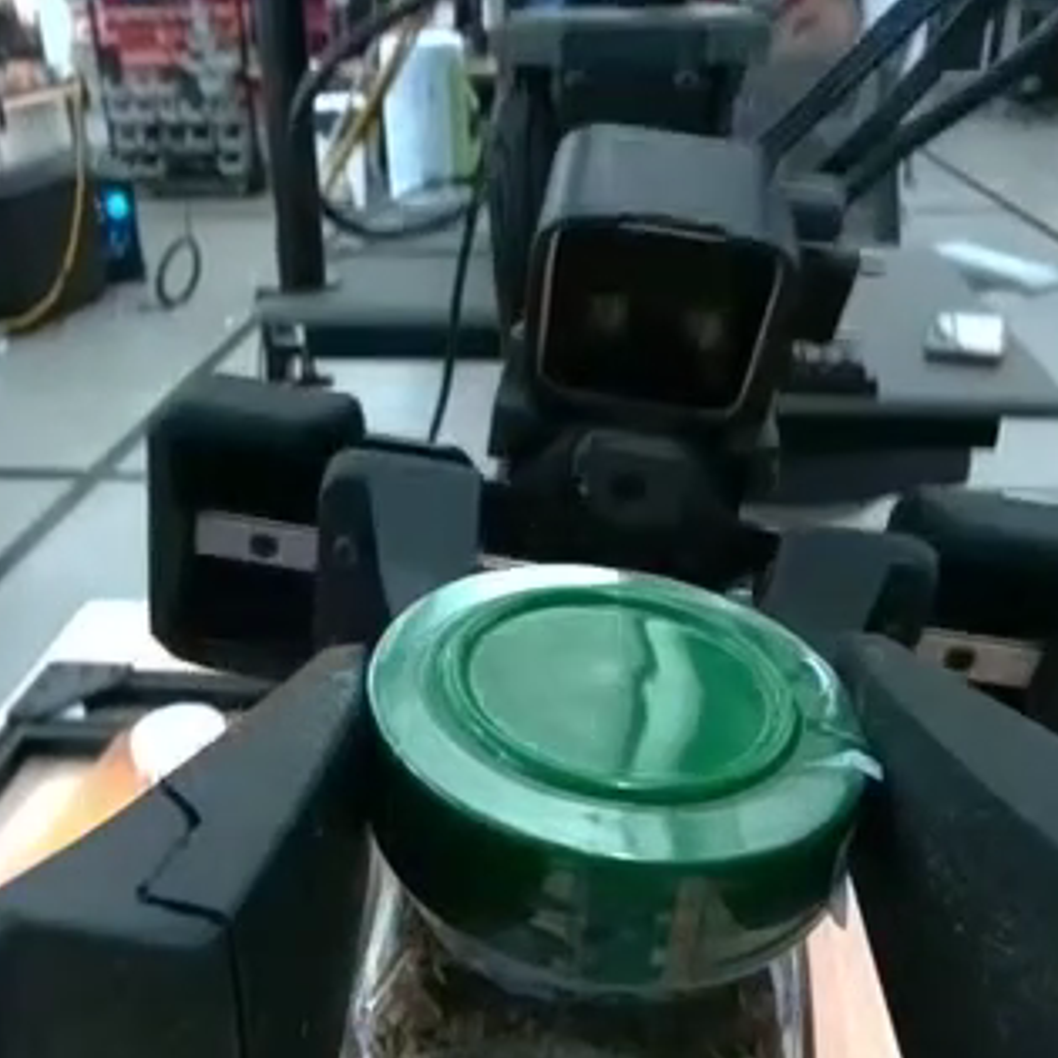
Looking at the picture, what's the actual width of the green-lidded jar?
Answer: roughly 3.8 cm
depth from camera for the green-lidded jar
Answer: Estimated at 8.9 cm.
